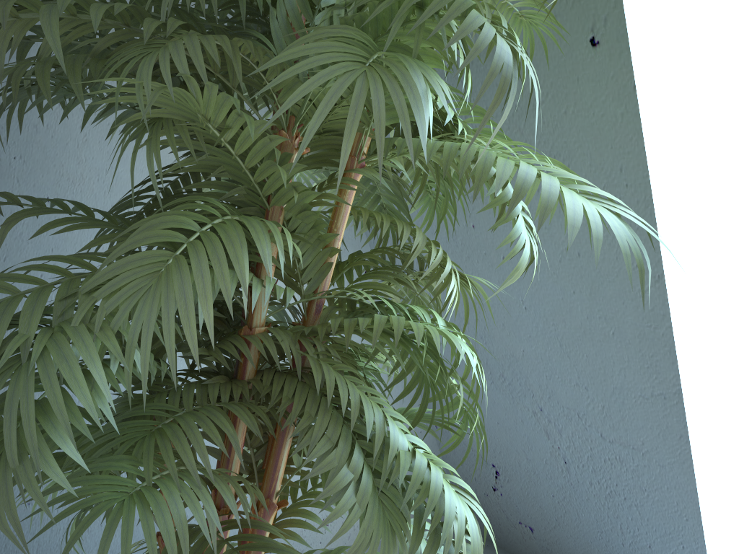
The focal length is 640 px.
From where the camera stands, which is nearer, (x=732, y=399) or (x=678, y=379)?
(x=678, y=379)

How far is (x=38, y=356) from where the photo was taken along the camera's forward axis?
21.5 inches

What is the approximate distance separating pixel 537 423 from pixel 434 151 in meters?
1.67

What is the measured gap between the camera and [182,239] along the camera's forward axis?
2.12 feet

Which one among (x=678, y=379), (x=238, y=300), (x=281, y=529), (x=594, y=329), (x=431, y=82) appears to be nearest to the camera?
(x=431, y=82)

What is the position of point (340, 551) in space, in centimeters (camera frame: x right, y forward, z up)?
(-4, 101, -43)

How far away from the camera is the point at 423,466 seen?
72 cm

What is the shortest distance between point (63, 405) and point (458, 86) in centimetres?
140

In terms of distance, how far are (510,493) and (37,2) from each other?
235 centimetres

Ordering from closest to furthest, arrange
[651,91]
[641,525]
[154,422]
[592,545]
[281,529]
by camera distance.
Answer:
[154,422] → [281,529] → [651,91] → [641,525] → [592,545]

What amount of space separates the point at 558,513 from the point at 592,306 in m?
0.98

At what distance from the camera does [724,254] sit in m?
1.69

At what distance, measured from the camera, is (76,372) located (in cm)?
54

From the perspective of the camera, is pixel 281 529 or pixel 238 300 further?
pixel 281 529

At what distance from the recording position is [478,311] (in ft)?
6.84

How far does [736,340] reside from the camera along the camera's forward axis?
1805 mm

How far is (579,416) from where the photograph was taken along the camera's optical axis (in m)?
1.97

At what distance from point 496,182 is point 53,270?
45 cm

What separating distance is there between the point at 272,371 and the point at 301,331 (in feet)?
0.21

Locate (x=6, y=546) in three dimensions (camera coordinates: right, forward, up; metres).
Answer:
(-0.97, 1.71, -0.72)

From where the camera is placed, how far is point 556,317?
183cm

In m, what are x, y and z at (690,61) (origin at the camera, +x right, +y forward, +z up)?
(0.73, 1.46, 0.49)
